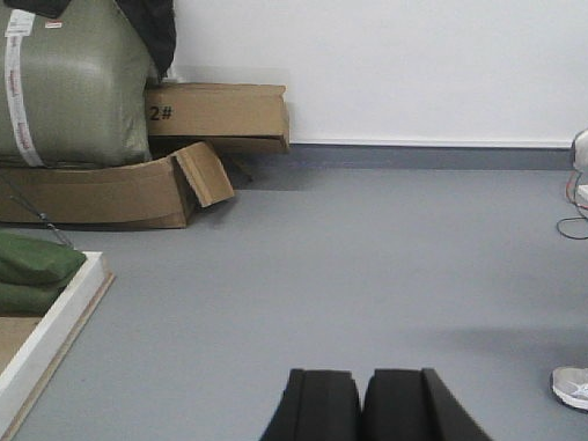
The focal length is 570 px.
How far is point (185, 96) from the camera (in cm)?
210.4
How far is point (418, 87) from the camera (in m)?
2.324
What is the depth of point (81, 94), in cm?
178.5
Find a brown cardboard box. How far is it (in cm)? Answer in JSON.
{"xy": [240, 118], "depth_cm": 209.7}
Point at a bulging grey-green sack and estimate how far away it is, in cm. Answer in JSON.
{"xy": [86, 63], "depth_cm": 179.4}
